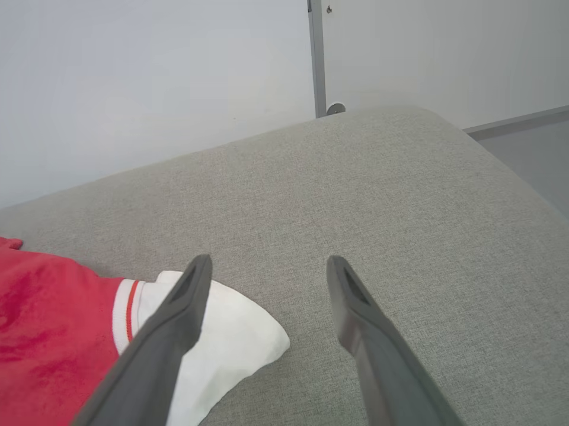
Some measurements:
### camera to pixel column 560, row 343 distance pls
191 mm

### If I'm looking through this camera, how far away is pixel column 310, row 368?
194 mm

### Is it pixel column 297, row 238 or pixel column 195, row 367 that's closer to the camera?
pixel column 195, row 367

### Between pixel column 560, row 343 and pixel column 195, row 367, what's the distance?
244 mm

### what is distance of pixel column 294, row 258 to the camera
256 mm

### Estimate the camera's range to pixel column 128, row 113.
522 mm

